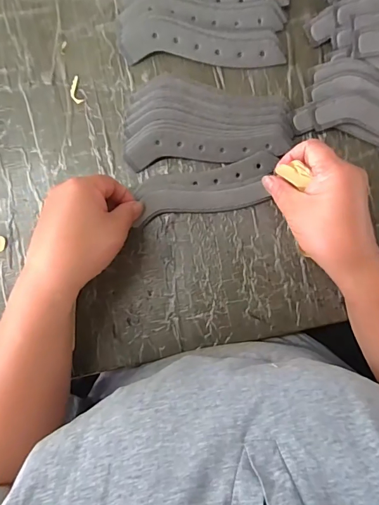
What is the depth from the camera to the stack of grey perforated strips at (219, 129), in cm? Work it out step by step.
Edges: (125, 126), (290, 111)
Actual span parallel to the image plane ≈ 16.4 cm
Span in pixels = √((290 - 125)² + (126 - 111)²) = 166 px
Focal length ≈ 400 px
Distance from the camera = focal length · actual span / span in pixels = 400 · 16.4 / 166 = 39.5 cm
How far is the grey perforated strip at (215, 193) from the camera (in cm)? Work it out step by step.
Edges: (135, 194), (278, 160)
Actual span parallel to the image plane ≈ 14.6 cm
Span in pixels = √((278 - 135)² + (194 - 160)²) = 147 px
Distance from the camera = focal length · actual span / span in pixels = 400 · 14.6 / 147 = 39.7 cm
